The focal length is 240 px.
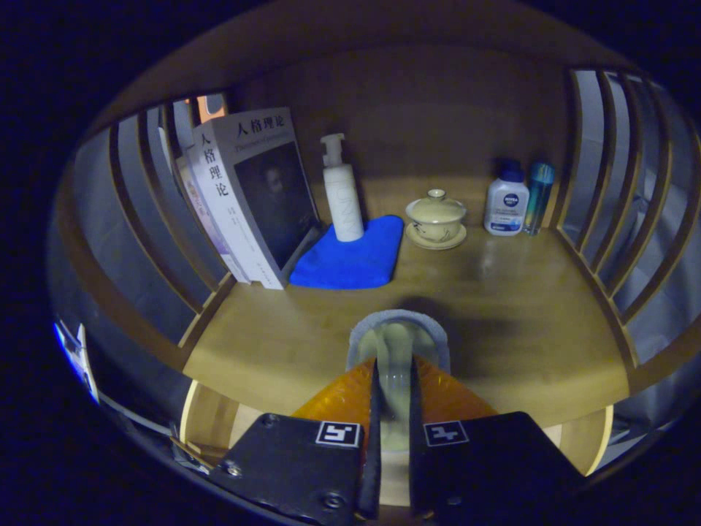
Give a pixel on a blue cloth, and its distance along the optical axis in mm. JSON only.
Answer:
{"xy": [352, 256], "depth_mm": 310}

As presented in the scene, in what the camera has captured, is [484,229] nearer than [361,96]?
No

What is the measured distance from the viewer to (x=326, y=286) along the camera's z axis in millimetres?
296

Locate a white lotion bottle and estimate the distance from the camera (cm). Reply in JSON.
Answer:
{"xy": [506, 203], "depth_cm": 26.9}

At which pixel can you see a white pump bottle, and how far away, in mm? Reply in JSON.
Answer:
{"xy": [342, 193], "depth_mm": 318}

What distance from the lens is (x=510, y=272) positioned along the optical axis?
0.814 ft

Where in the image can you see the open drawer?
(196, 418)

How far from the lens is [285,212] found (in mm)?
316

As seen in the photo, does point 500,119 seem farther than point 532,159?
No

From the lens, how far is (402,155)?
300mm

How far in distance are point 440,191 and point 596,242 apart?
0.772 feet

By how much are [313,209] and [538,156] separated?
14.92 inches

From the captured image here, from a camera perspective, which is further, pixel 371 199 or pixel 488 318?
pixel 371 199

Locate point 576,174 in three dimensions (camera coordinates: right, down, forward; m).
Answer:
(0.307, -0.152, 0.188)

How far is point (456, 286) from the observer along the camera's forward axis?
254 mm

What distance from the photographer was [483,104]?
20.4 centimetres

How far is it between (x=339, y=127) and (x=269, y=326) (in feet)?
1.054

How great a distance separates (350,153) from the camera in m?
0.317

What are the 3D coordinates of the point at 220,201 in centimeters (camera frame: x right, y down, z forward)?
(-15.5, -8.0, 23.1)

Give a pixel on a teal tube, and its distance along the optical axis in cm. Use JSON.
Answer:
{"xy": [539, 187], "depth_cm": 24.1}

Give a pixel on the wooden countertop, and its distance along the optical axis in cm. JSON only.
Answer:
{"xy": [530, 336], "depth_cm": 17.0}

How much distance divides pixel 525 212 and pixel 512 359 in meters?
0.254

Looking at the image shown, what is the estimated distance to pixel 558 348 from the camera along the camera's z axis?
0.146m
